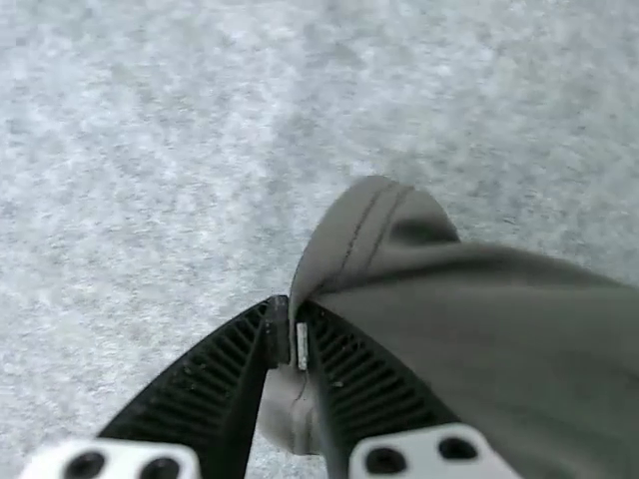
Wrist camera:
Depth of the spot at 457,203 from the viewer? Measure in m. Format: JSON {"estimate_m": 0.184}
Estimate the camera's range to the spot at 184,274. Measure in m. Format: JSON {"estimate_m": 0.188}
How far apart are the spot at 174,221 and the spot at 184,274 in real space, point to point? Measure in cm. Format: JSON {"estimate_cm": 2.3}
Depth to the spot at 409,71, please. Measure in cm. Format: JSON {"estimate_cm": 17.3}
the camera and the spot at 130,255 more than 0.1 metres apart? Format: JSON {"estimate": true}
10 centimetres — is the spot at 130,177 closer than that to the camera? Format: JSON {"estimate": false}
